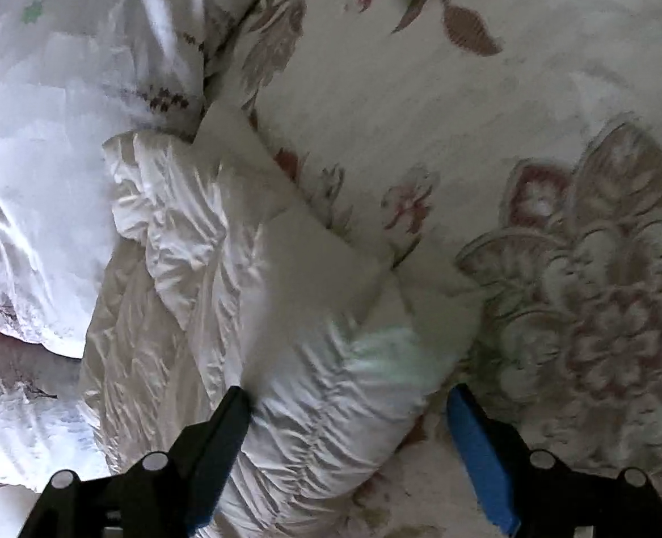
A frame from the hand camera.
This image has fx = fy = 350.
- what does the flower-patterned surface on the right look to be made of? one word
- fabric
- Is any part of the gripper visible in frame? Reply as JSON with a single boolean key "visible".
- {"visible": true}
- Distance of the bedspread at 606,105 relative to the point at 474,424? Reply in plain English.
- The actual distance between the point at 474,424 and the bedspread at 606,105 is close to 4.3 in.
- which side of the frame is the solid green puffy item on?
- the puffy item is cream, not green
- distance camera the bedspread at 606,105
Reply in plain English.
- The scene depth at the bedspread at 606,105 is 3.0 in.
